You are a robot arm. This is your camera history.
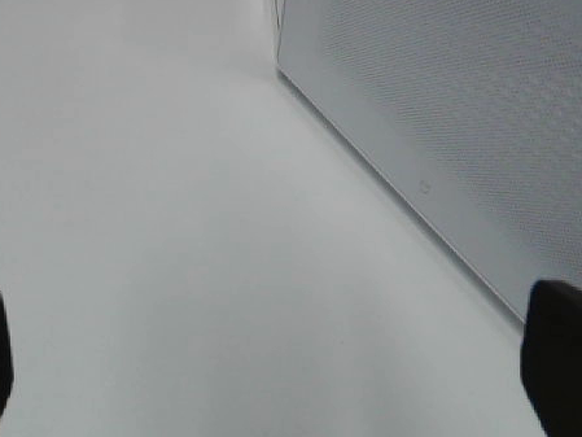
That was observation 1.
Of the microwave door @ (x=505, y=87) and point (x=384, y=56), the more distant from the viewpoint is point (x=384, y=56).
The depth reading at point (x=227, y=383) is 337 millimeters.
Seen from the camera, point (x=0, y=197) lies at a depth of 393 millimeters.
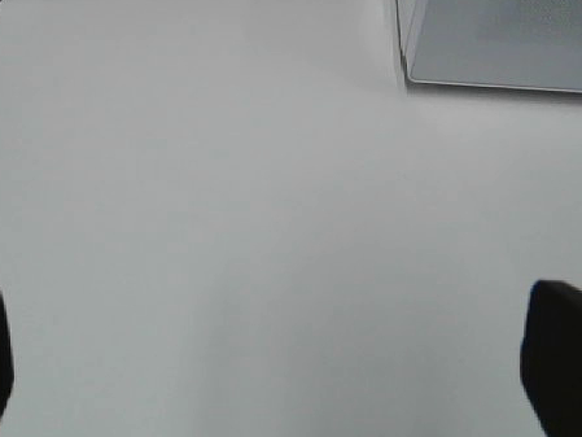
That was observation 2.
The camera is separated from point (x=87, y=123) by 478 millimeters.
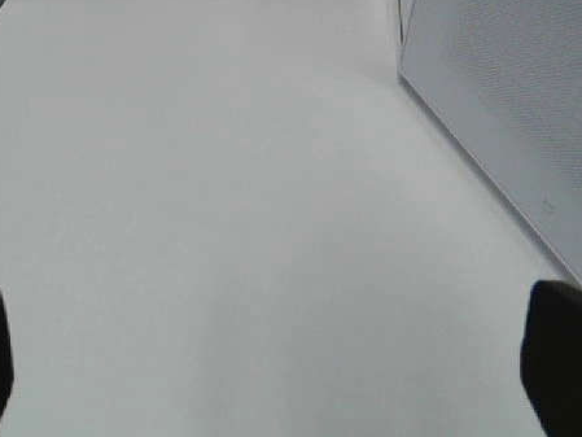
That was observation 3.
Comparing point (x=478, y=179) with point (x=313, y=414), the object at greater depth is point (x=478, y=179).
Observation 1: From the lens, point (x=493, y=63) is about 312 millimeters away.
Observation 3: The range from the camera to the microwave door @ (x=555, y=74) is 354 millimeters.
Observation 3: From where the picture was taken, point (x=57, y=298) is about 391 millimeters away.
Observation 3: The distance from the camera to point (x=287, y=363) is 373 millimeters.
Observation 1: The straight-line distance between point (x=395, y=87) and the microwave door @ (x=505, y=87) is 81 millimeters.
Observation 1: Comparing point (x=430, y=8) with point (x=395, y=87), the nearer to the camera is point (x=430, y=8).
